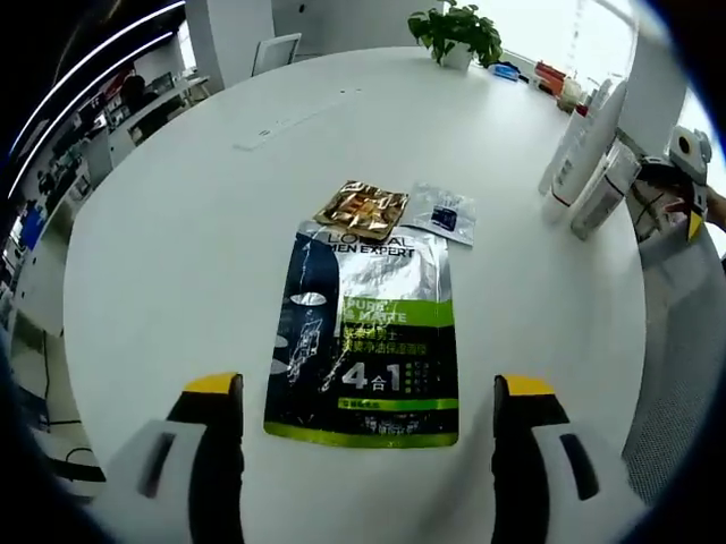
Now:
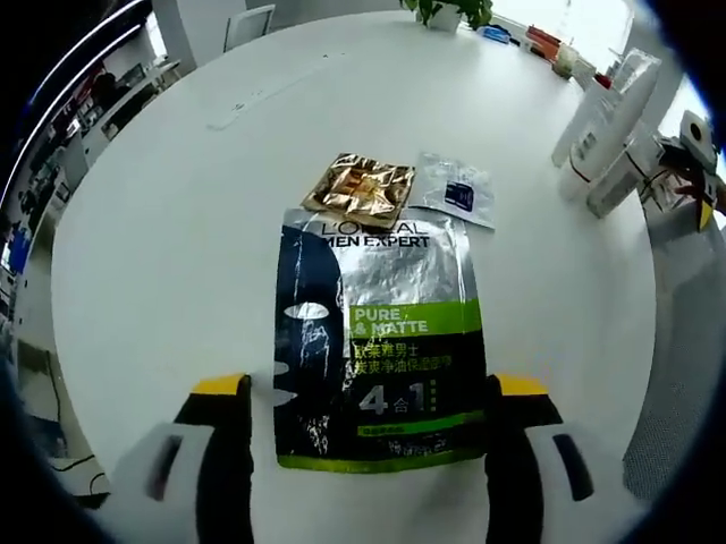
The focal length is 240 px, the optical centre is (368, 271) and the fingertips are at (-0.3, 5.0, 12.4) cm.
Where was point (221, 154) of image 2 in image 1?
[247, 172]
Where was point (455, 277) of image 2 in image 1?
[434, 281]
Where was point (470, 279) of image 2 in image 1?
[446, 284]
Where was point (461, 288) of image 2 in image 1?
[438, 291]
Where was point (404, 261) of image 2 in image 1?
[391, 266]
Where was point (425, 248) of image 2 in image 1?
[410, 258]
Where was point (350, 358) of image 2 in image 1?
[339, 338]
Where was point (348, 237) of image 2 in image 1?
[348, 245]
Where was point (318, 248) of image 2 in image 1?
[323, 252]
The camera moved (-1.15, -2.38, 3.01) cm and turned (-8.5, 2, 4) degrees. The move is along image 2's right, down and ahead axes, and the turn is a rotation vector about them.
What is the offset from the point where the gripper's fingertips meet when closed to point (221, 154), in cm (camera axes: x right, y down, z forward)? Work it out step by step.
Match in image 1: (247, 172)
Lens distortion: too large to triangulate
Depth by eye ≈ 18.7 cm
Right of the camera ≈ -14.7 cm
Down from the camera ≈ -11.7 cm
From the fingertips = (right, down, depth) - fingertips = (-14.7, -11.7, 18.7) - (-0.3, 5.0, 12.4) = (-14.4, -16.7, 6.3) cm
Between the fingers? no
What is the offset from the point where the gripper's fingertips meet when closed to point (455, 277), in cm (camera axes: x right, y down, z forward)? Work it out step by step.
Match in image 1: (434, 281)
Lens distortion: small
Without the rotation = (434, 281) rotated by (8.5, -2, -4) degrees = (425, 241)
Shift in y = 241 - 277 = -36 px
Pixels from centre = 241 - 271 = -30 px
Depth = (focal length × move down - pixels from centre × move ahead) / shift = (240 × (-2.38) - (-30) × 3.01) / (-36) = (-571.2 - (-90.3)) / (-36) = -480.9 / (-36) = 13.4 cm
Right of the camera ≈ 5.1 cm
Down from the camera ≈ 0.4 cm
From the fingertips = (right, down, depth) - fingertips = (5.1, 0.4, 13.4) - (-0.3, 5.0, 12.4) = (5.4, -4.6, 1.0) cm
Between the fingers? no
